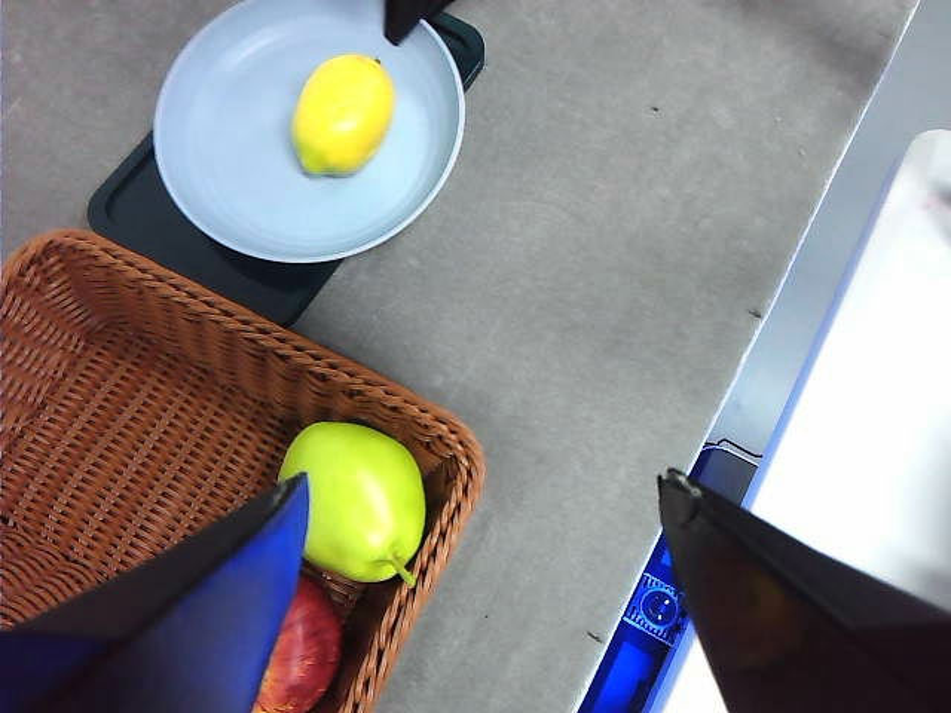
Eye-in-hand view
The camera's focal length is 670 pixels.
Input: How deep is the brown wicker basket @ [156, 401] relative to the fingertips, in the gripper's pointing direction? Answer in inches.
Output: 10.1
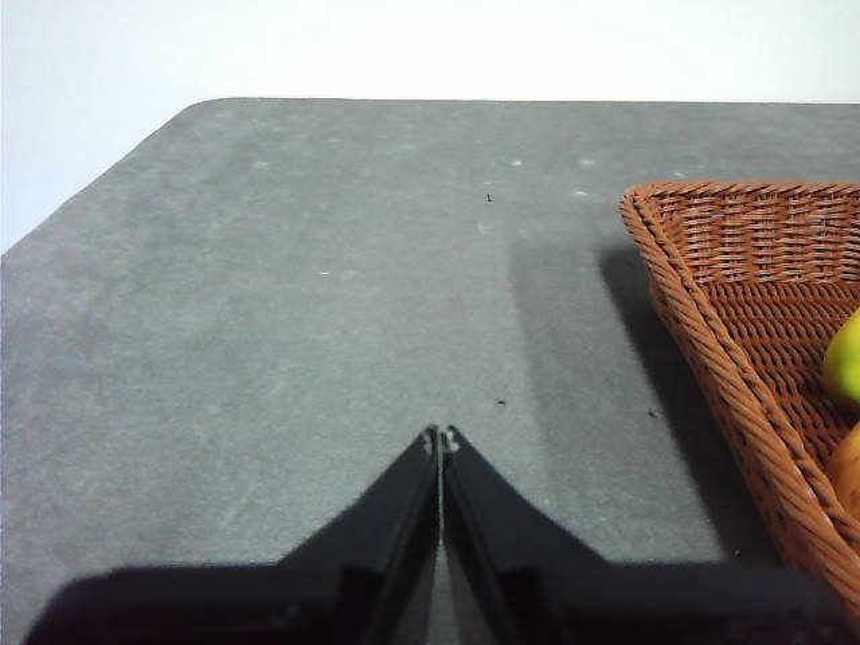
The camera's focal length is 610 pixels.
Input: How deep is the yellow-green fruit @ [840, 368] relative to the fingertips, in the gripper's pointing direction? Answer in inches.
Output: 5.0
